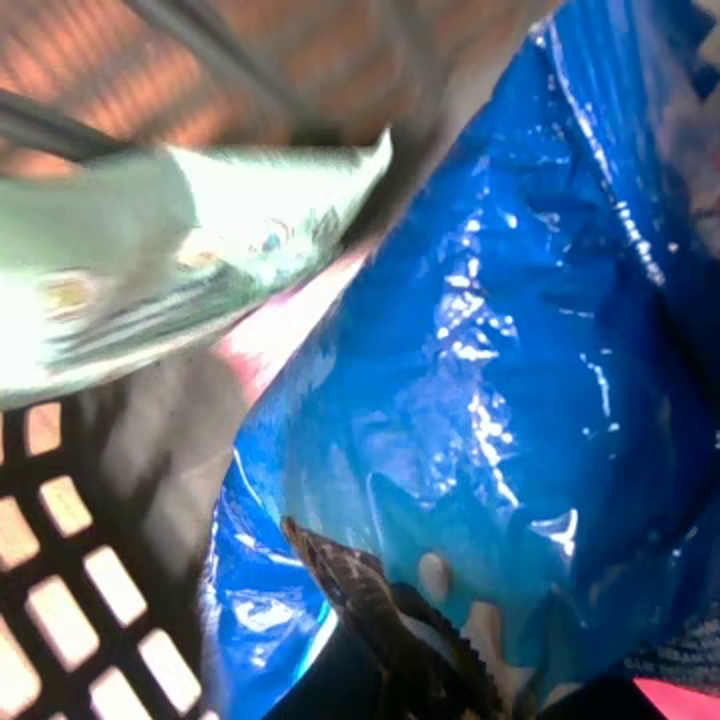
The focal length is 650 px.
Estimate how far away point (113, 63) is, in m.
0.121
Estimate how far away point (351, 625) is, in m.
0.072
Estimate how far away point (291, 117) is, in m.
0.172
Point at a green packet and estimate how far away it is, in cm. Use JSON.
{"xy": [23, 289], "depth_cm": 12.2}
